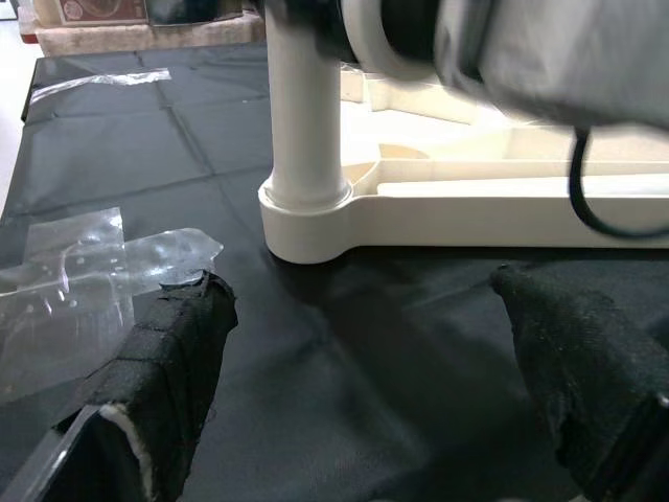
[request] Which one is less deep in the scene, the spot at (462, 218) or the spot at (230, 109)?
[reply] spot at (462, 218)
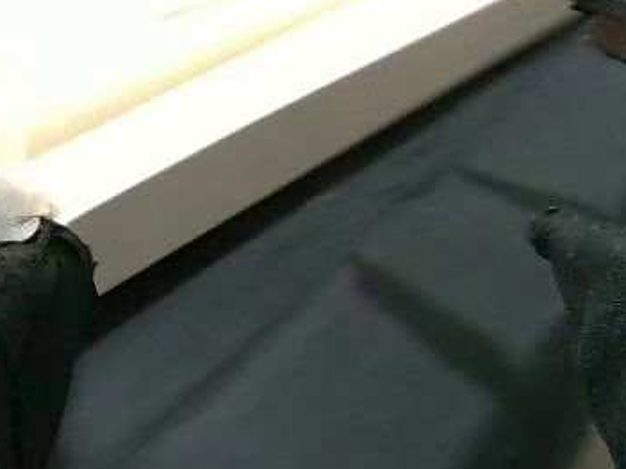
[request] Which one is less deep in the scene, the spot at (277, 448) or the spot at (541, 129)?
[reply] spot at (277, 448)
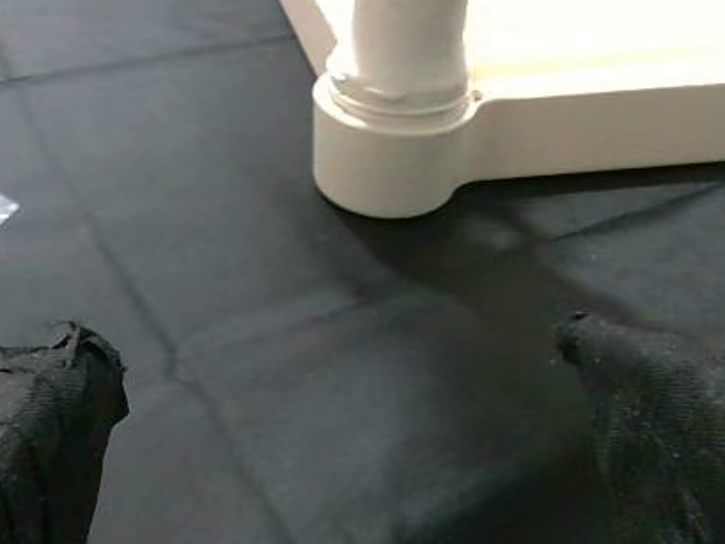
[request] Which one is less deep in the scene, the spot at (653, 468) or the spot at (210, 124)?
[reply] spot at (653, 468)
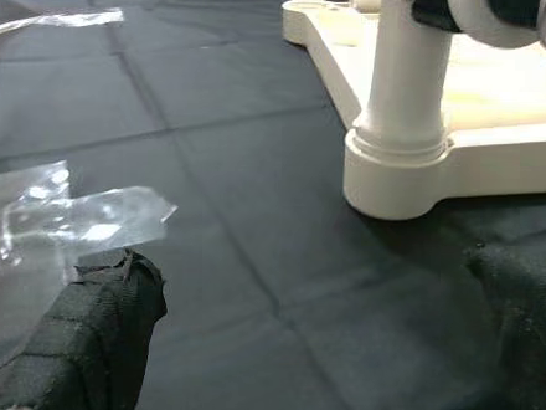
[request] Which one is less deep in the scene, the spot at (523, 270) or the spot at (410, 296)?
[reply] spot at (523, 270)
